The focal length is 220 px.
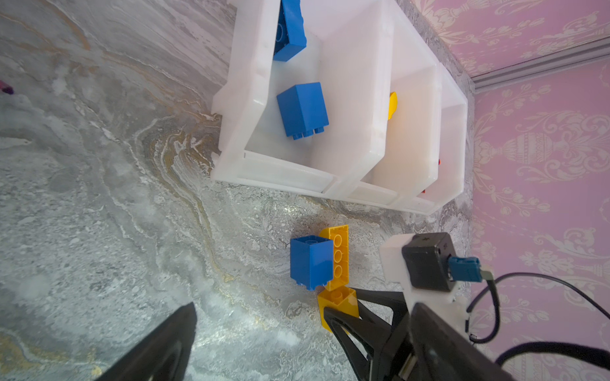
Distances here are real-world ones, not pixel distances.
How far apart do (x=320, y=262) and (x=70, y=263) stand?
0.586 ft

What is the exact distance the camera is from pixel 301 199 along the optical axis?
242 mm

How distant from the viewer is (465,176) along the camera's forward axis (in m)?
0.619

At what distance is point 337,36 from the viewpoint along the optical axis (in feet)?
0.772

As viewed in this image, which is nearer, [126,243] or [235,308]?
[126,243]

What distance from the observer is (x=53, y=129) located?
0.125m

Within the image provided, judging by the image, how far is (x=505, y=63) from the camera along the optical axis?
2.020 ft

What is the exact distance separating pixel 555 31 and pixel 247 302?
31.81 inches

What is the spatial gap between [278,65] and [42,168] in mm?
187

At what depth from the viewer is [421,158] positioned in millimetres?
274

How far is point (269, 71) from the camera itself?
12.6cm

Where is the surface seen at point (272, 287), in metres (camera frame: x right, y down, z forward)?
(-0.033, 0.090, 0.219)

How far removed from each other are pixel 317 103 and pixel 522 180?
72.8cm

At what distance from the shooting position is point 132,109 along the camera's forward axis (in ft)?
0.485

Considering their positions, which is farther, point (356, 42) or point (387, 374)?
point (356, 42)

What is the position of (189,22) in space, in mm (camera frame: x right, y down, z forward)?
(-89, -121, 170)

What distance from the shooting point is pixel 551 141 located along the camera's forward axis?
58.6 centimetres

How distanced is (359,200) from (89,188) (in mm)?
226

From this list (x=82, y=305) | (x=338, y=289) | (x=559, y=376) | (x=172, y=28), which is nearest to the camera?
(x=82, y=305)

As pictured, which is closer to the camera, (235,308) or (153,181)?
(153,181)

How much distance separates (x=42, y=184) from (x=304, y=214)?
19.3 cm

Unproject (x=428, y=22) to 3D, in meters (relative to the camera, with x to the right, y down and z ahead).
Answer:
(0.273, -0.349, 0.492)

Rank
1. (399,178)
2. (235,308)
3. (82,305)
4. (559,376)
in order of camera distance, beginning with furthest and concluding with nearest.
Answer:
(559,376)
(399,178)
(235,308)
(82,305)
